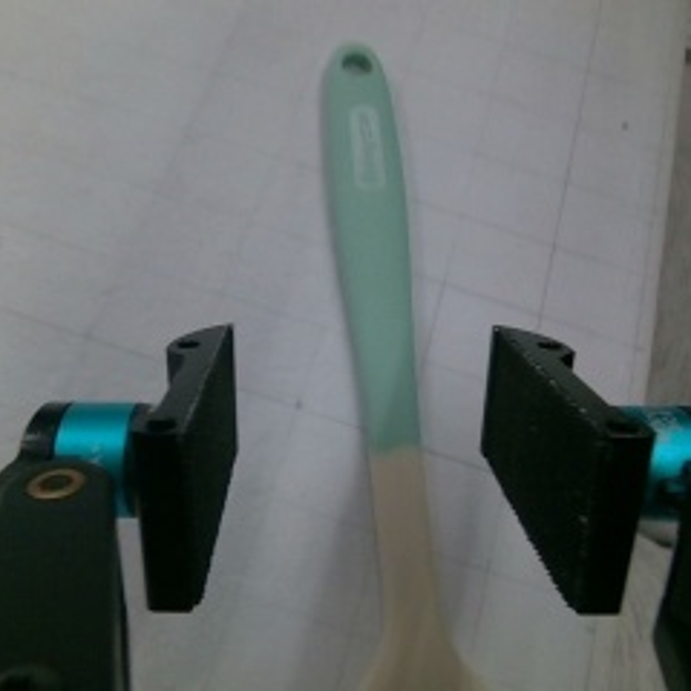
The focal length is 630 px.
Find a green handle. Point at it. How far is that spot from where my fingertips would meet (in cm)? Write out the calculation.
Where the fingertips would meet: pixel (355, 386), depth ~ 11.4 cm
Green handle: pixel (358, 122), depth ~ 16.2 cm
Ahead = object depth - fingertip depth = 16.2 - 11.4 = 4.8 cm
Right of the fingertips ~ 0.5 cm
Down from the fingertips ~ -6.6 cm
Straight-line distance = sqrt(ahead**2 + right**2 + down**2) = sqrt(4.8**2 + 0.5**2 + (-6.6)**2) = 8.2 cm
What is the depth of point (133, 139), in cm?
15.7
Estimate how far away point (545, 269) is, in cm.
15.4
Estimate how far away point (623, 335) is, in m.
0.149
